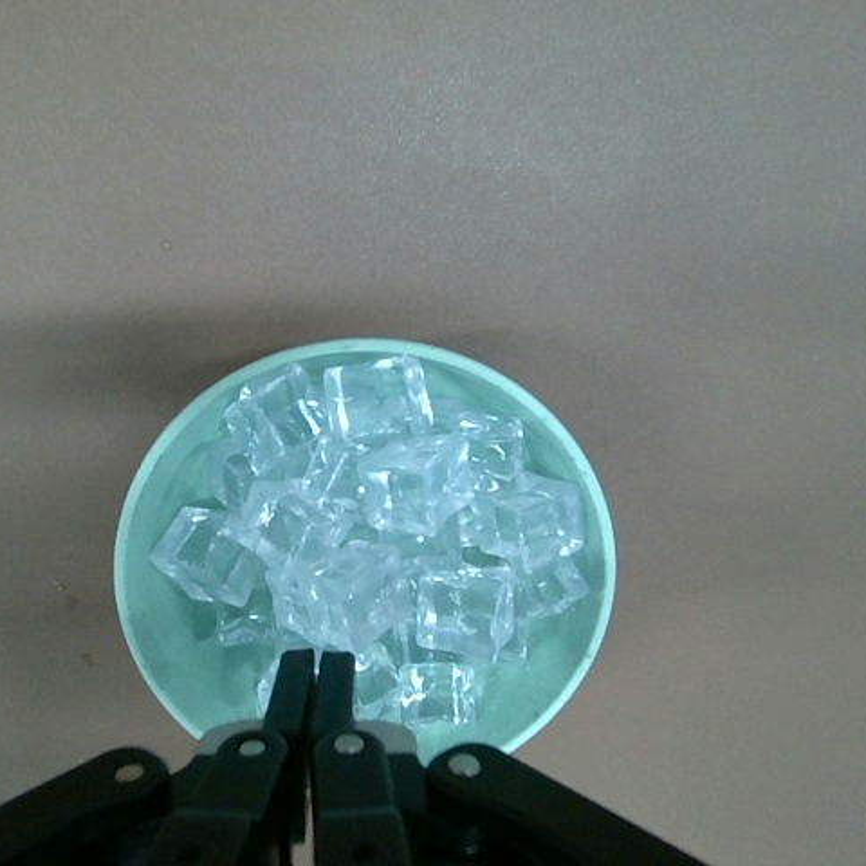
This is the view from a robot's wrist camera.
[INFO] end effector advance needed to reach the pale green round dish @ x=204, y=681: 4 centimeters.
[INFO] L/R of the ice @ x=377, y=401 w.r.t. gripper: Right.
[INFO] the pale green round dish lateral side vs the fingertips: Left.
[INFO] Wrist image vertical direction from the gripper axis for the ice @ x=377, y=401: Up.
